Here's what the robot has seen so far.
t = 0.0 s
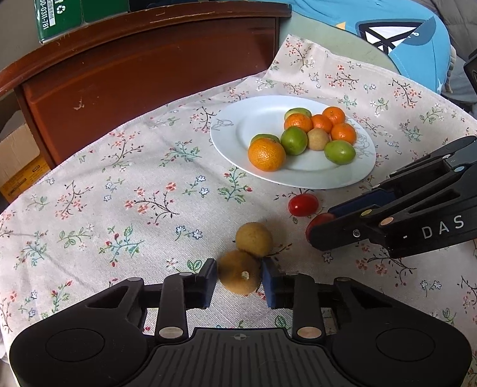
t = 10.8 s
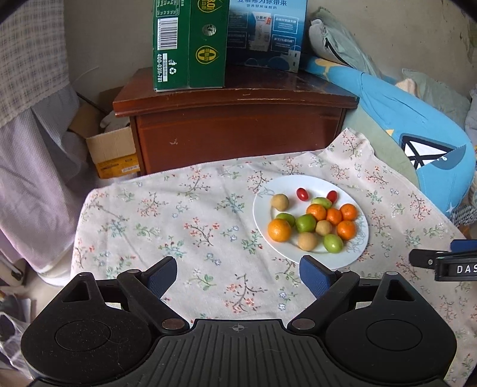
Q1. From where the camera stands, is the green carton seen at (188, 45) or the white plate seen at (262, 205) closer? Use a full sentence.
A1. Out of the green carton seen at (188, 45) and the white plate seen at (262, 205), closest to the camera is the green carton.

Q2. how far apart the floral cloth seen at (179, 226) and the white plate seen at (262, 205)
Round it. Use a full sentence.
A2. Taking depth into account, the floral cloth seen at (179, 226) and the white plate seen at (262, 205) are 14 centimetres apart.

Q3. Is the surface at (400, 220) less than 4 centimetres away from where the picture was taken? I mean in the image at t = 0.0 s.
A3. Nope

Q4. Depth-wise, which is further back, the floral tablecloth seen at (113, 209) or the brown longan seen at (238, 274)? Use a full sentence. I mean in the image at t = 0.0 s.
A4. Comparing the brown longan seen at (238, 274) and the floral tablecloth seen at (113, 209), the more distant object is the floral tablecloth.

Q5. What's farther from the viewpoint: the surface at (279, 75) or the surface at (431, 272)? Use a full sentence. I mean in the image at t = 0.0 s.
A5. Of the surface at (279, 75) and the surface at (431, 272), the one with the larger depth is the surface at (279, 75).

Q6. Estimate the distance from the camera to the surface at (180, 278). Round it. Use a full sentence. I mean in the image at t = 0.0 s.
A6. The z-distance from the camera to the surface at (180, 278) is 10 centimetres.

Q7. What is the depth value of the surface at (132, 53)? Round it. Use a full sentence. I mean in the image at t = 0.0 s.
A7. The distance from the camera to the surface at (132, 53) is 25 centimetres.

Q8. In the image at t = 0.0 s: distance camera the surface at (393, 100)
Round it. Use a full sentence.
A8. The surface at (393, 100) has a depth from the camera of 30 centimetres.

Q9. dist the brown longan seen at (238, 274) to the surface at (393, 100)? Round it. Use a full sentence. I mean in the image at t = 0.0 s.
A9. The distance separating the brown longan seen at (238, 274) and the surface at (393, 100) is roughly 37 centimetres.

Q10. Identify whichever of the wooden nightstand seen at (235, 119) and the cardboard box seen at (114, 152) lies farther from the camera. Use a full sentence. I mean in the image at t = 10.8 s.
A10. Of the wooden nightstand seen at (235, 119) and the cardboard box seen at (114, 152), the more remote from the camera is the cardboard box.

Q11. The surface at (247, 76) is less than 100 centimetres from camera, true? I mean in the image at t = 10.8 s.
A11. Yep

